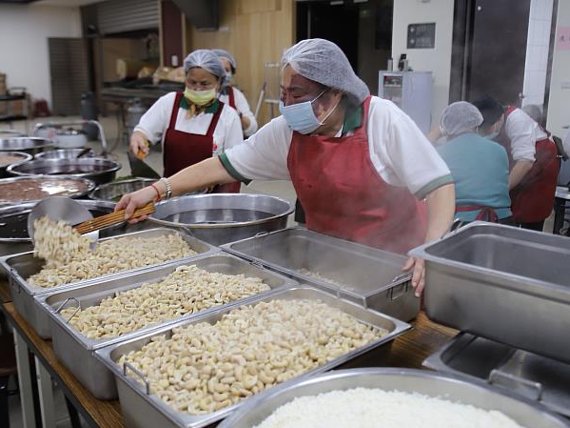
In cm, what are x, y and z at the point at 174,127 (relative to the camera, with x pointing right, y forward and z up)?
(-67, 332, 52)

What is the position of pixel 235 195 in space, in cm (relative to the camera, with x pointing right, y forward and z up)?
(-22, 241, 8)

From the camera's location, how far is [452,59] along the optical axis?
5.44m

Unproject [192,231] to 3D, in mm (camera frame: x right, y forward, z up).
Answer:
(-342, 2038, -63)

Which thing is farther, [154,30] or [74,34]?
[74,34]

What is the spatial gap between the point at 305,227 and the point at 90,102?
11.6 m

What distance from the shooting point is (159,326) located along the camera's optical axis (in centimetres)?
135

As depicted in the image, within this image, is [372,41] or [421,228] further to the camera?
[372,41]

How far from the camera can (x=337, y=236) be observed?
6.44 ft

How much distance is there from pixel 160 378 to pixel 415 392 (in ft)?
1.73

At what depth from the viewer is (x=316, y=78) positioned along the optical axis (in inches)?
71.2

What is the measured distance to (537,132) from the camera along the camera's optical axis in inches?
159

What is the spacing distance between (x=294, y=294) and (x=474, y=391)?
2.04ft

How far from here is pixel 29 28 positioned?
16.1 m

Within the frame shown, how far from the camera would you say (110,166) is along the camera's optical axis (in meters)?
3.42

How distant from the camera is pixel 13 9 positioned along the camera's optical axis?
15.8m

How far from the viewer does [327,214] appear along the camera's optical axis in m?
2.06

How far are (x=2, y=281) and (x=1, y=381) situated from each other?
0.47 meters

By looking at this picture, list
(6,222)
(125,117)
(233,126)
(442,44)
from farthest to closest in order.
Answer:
(125,117)
(442,44)
(233,126)
(6,222)

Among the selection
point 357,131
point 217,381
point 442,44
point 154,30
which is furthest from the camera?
point 154,30

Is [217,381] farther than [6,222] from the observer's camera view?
No

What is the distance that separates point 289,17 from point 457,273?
789 centimetres

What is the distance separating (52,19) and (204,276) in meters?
17.1
